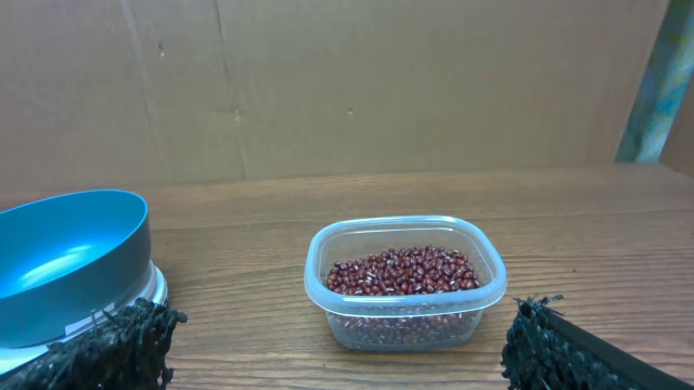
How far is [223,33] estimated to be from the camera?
0.531 metres

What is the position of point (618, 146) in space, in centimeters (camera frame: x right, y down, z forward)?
(48.5, -8.2, 61.5)

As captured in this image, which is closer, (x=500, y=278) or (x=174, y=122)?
(x=500, y=278)

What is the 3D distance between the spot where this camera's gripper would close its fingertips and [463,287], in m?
0.224

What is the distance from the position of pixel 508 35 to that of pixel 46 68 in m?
0.726

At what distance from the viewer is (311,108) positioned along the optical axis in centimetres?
58.4

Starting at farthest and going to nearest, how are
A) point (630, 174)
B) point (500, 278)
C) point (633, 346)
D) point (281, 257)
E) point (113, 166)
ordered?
point (113, 166)
point (630, 174)
point (281, 257)
point (633, 346)
point (500, 278)

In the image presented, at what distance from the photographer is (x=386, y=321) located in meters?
0.261

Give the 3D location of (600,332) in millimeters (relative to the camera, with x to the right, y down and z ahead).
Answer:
(221, 120, 300)

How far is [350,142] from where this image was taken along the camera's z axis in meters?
0.609

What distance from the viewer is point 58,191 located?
2.072 feet

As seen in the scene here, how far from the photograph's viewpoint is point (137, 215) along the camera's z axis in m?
0.347

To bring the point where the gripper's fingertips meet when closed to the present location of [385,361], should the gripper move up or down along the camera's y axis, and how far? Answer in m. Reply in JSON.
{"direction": "down", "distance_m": 0.102}

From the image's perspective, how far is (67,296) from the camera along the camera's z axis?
0.827ft

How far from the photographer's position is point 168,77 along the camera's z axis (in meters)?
0.560

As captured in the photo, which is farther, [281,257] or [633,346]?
[281,257]

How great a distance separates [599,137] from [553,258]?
0.345m

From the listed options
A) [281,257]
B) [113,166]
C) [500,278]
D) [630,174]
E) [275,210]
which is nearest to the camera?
[500,278]

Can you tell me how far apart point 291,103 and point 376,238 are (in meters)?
0.324

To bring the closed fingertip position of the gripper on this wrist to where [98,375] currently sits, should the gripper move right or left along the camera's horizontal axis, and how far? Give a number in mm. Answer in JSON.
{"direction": "left", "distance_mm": 48}

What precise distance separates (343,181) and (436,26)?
0.282m

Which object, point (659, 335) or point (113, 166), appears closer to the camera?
point (659, 335)

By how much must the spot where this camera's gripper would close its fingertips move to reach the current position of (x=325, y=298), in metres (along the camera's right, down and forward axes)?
(-0.013, 0.042, 0.162)

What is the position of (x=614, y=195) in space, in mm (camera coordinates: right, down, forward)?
(401, 4, 516)

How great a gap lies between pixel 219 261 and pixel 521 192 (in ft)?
1.460

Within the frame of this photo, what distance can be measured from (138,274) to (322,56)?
1.311ft

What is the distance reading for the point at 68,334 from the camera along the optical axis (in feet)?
0.887
